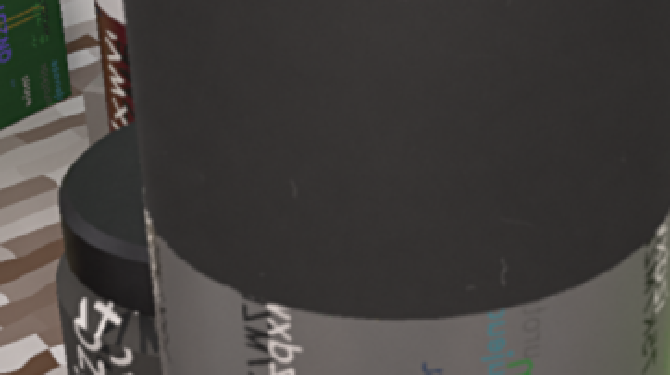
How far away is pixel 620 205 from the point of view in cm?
25.6

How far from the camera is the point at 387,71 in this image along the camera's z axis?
0.767ft

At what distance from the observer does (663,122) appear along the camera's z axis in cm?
25.9

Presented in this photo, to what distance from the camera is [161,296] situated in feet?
0.914

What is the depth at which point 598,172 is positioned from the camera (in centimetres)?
25.0

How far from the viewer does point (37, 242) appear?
0.555 meters

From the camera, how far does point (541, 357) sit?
259 millimetres

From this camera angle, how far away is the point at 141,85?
0.260 m
